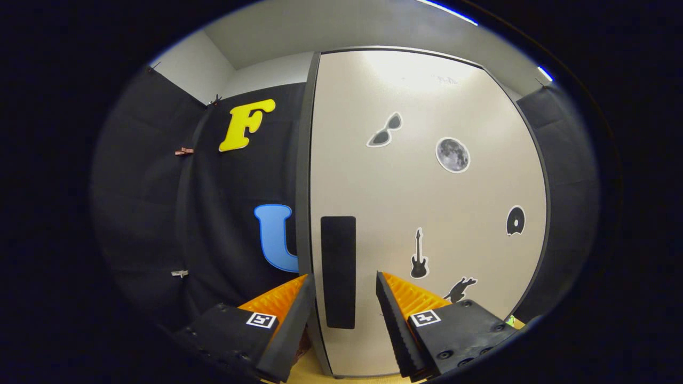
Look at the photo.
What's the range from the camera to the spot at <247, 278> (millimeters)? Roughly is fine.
621
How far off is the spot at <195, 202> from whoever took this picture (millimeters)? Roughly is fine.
632
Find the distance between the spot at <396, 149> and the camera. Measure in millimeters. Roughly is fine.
177
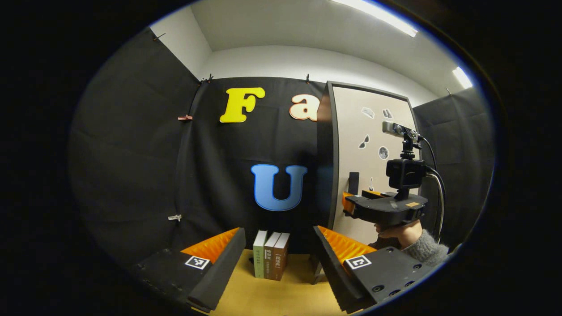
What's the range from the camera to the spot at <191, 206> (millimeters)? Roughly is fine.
698
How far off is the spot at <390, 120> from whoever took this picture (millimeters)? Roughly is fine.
408
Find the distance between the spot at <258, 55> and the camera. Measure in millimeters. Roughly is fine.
1069
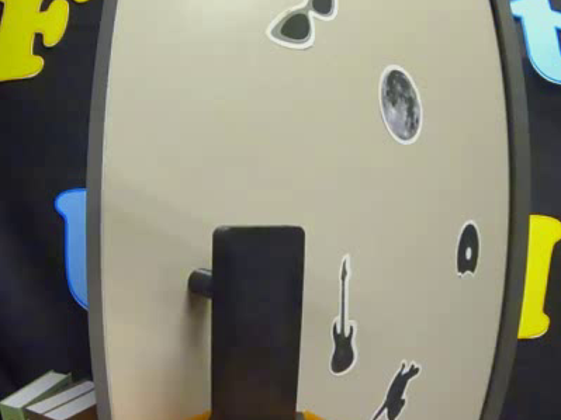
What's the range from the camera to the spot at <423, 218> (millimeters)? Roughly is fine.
266
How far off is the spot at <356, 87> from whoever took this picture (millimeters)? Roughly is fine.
222
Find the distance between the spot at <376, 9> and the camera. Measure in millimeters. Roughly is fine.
239
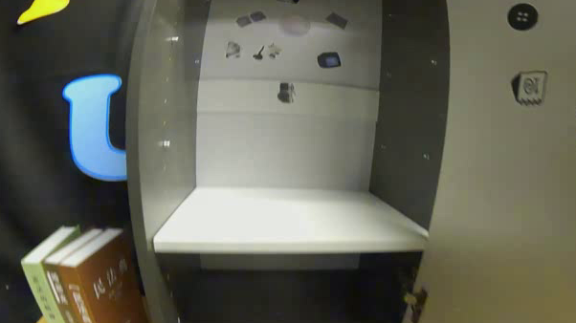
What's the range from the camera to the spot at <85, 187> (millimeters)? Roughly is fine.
660
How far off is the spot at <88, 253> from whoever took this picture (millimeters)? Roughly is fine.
373
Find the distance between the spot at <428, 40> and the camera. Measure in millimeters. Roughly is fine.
411
